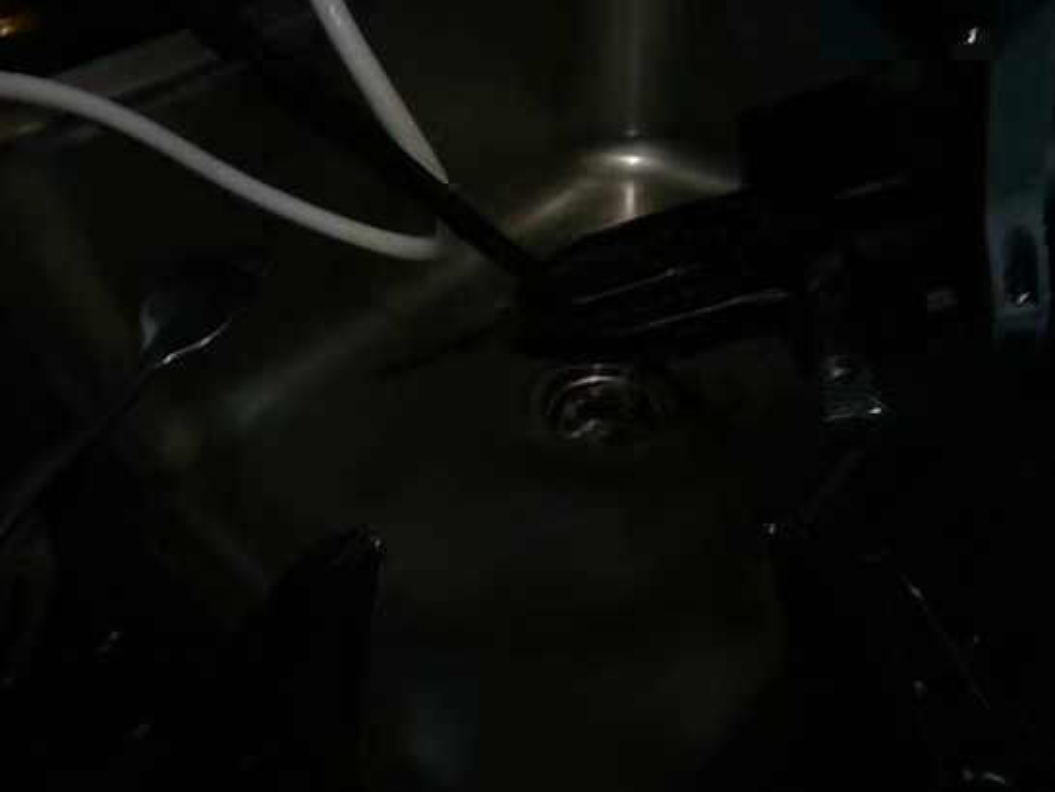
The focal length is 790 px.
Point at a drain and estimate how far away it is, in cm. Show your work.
Position in the image: (601, 408)
Edges: (534, 407), (671, 407)
Span in pixels = 671 - 534 = 137 px
Real span ≈ 8.4 cm
Depth = focal length × real span / span in pixels = 790 × 8.4 / 137 = 48.4 cm
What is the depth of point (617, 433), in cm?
46.9
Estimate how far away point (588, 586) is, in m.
0.40
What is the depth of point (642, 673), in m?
0.36
